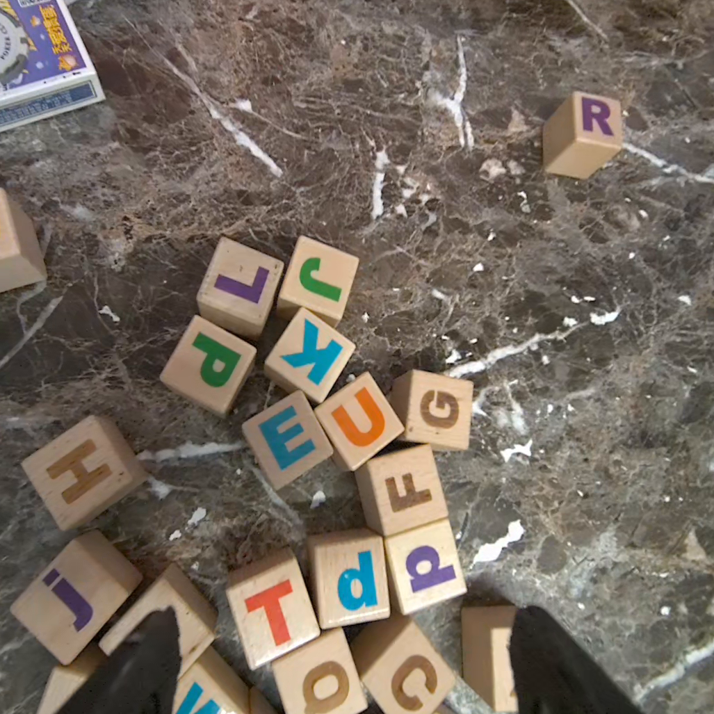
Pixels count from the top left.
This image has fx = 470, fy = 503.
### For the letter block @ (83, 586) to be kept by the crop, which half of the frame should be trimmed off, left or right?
Right.

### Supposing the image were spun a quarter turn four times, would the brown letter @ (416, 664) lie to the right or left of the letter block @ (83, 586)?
Right.

